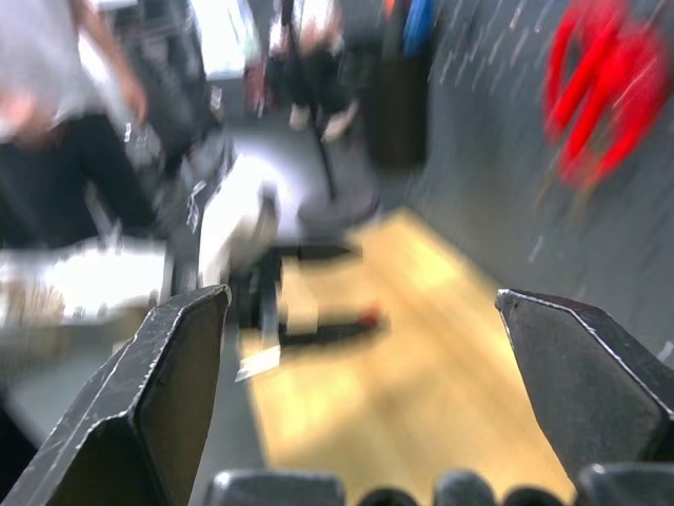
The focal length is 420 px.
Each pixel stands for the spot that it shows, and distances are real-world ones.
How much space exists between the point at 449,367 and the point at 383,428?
8.7 cm

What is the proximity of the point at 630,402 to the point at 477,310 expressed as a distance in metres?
0.401

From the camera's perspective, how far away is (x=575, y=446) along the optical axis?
0.076 meters

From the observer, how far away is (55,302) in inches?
9.90

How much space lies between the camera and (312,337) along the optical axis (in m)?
0.285

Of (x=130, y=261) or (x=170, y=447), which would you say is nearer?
(x=170, y=447)

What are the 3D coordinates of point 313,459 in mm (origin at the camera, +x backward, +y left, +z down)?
(-346, 16, 173)

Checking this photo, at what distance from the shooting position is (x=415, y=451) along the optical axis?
13.16 inches

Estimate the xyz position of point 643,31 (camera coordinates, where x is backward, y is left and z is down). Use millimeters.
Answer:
(-218, -165, -117)

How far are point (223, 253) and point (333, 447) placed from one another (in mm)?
205

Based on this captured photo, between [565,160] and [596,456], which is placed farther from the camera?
[565,160]

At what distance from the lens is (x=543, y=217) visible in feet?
1.145

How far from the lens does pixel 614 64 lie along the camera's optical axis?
230 mm

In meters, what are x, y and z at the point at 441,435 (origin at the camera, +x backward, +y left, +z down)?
(-0.340, -0.090, 0.151)

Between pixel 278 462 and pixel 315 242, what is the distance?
190 millimetres

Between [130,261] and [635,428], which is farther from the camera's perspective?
[130,261]

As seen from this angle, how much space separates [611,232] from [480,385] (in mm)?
168

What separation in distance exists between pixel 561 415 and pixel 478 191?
37.1 centimetres

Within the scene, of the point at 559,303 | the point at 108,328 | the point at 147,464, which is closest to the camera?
the point at 147,464

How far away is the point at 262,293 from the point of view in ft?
0.902

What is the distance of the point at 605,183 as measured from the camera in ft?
0.930

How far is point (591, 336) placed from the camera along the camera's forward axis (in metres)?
0.072

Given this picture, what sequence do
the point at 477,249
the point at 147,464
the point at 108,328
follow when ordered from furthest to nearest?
the point at 477,249 → the point at 108,328 → the point at 147,464
